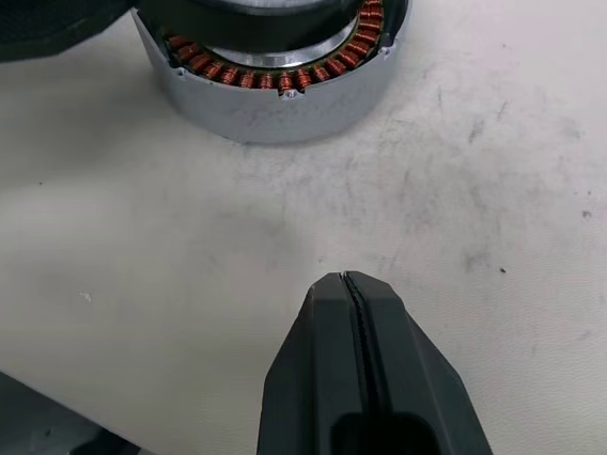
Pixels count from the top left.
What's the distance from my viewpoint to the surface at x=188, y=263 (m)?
About 0.124 m.
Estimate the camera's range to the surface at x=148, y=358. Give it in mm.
It's 112 mm away.
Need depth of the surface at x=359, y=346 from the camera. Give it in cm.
It's roughly 6.9 cm from the lens.
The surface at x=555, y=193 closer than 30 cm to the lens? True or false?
True
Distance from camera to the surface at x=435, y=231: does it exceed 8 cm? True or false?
True
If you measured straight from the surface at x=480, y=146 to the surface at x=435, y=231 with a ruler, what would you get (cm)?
roughly 3.7 cm
